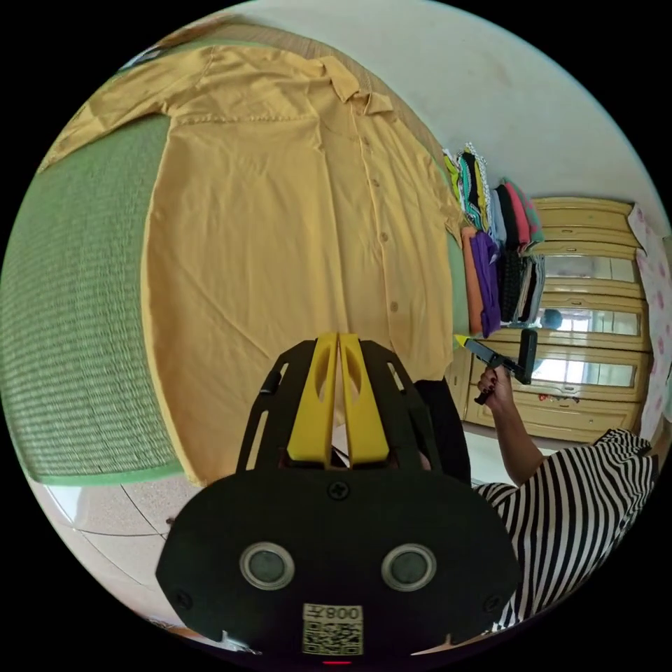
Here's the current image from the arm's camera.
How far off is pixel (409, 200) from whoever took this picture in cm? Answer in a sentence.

Its depth is about 33.1 cm.

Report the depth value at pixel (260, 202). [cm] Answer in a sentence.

Pixel (260, 202) sits about 15.8 cm away.

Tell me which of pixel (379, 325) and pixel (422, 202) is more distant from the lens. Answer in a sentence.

That's pixel (422, 202).

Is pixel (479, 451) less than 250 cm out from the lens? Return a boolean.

True

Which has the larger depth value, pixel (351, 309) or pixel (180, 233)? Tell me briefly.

Looks like pixel (351, 309).

